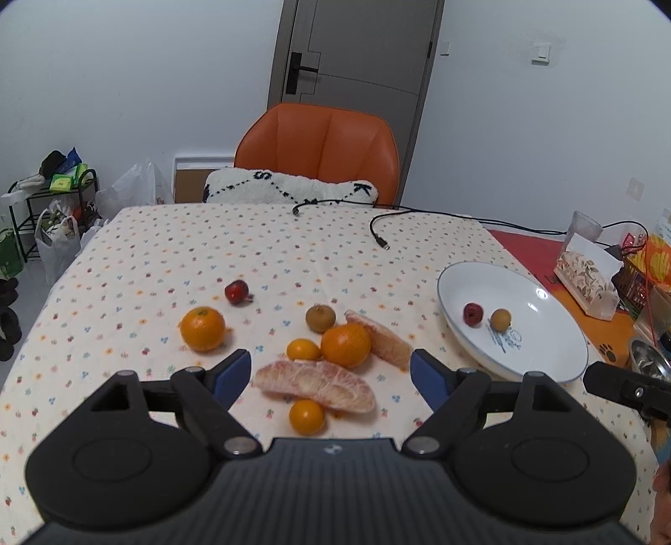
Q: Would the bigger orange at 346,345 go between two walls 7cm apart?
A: yes
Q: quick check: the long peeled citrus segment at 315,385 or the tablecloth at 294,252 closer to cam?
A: the long peeled citrus segment
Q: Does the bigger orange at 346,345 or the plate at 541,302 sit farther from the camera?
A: the plate
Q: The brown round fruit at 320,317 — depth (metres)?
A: about 0.286m
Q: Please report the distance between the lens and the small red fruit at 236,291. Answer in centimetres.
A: about 29.8cm
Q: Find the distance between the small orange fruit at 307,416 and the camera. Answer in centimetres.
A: about 20.0cm
